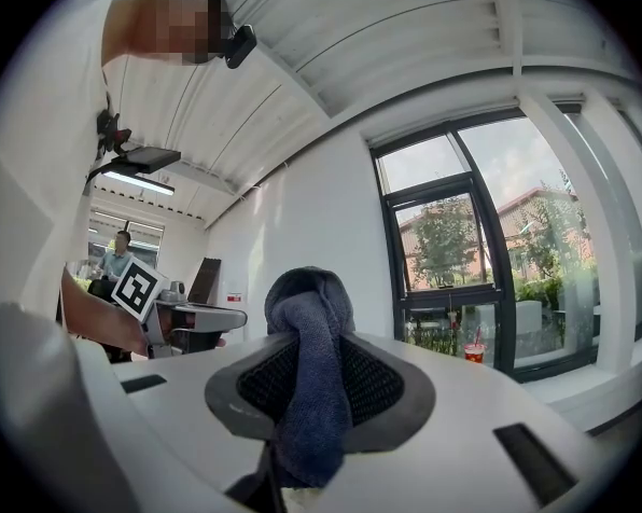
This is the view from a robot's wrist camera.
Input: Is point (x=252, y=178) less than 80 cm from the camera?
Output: No.
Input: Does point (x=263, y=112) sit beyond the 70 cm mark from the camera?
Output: Yes.
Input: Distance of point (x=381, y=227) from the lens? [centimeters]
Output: 114.6
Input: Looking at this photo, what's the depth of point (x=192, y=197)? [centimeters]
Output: 255.3
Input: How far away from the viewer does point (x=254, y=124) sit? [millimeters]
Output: 1391
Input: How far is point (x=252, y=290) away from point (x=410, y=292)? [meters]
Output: 1.645
